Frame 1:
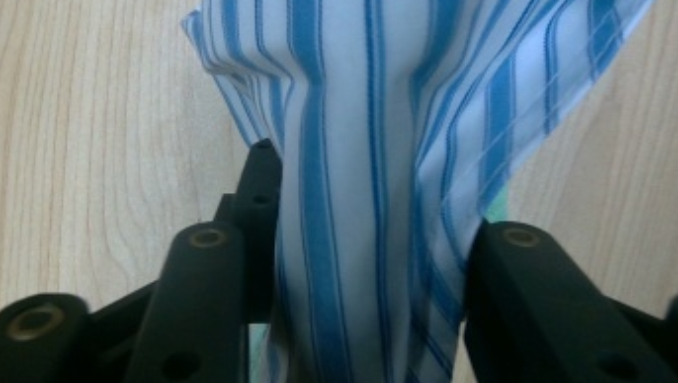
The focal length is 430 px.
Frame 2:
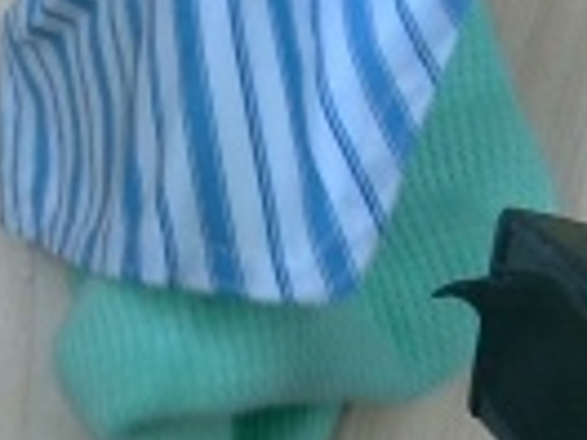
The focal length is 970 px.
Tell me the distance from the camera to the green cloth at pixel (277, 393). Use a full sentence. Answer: The camera sees the green cloth at pixel (277, 393) at a depth of 0.158 m.
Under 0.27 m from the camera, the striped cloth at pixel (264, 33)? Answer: yes
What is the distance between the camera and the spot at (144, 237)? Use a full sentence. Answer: The spot at (144, 237) has a depth from the camera of 0.143 m.
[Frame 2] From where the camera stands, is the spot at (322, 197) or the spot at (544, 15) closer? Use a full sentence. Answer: Of the spot at (322, 197) and the spot at (544, 15), the shallower in depth is the spot at (322, 197).
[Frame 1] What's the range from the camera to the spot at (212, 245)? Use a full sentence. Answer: Looking through the camera, the spot at (212, 245) is about 0.073 m away.
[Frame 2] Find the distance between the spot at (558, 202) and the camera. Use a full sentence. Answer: Relative to the camera, the spot at (558, 202) sits at a depth of 0.213 m.
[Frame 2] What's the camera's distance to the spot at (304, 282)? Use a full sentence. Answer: The camera sees the spot at (304, 282) at a depth of 0.135 m.
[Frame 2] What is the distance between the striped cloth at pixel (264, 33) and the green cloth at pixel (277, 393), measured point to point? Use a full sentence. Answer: Between the striped cloth at pixel (264, 33) and the green cloth at pixel (277, 393), the distance is 0.058 m.
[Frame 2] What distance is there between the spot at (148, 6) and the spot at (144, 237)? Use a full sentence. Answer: Measured point to point, the spot at (148, 6) and the spot at (144, 237) are 0.036 m apart.
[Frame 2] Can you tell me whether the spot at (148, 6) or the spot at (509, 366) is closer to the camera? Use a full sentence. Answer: In the comparison between the spot at (148, 6) and the spot at (509, 366), the closer to the camera is the spot at (509, 366).
